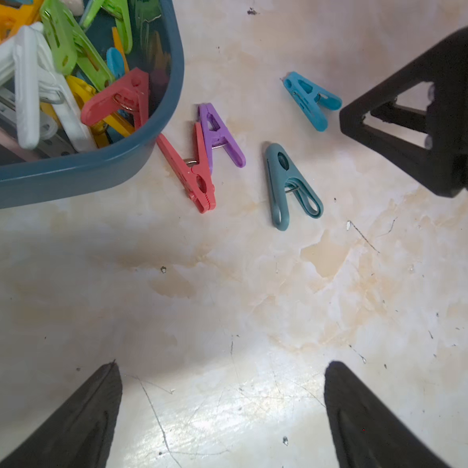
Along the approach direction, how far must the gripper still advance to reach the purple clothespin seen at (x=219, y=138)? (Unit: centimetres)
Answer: 12.7 centimetres from the fingertips.
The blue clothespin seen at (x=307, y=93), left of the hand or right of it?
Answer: Right, I think.
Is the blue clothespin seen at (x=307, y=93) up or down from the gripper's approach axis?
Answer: For pointing at the blue clothespin seen at (x=307, y=93), the required vertical shift in the gripper frame is up.
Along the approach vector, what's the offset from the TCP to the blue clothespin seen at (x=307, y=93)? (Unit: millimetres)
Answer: That'd be 172 millimetres.
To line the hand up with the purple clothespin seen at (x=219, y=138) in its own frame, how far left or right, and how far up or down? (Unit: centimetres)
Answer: The gripper should go 0.2 centimetres right and 5.9 centimetres up.
